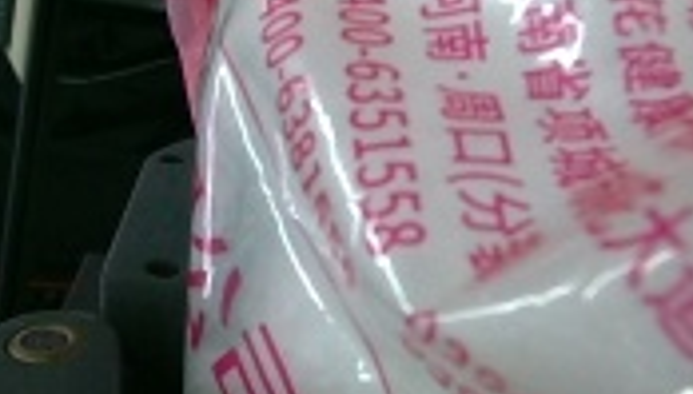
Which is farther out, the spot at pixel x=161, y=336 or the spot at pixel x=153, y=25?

The spot at pixel x=153, y=25, by depth.

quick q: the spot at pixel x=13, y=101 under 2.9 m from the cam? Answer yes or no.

Yes.

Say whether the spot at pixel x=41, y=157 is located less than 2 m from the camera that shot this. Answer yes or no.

Yes.

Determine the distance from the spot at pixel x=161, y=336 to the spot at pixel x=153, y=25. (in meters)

I get 1.77 m.

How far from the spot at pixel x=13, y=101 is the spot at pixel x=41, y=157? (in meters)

Somewhere around 0.50 m.

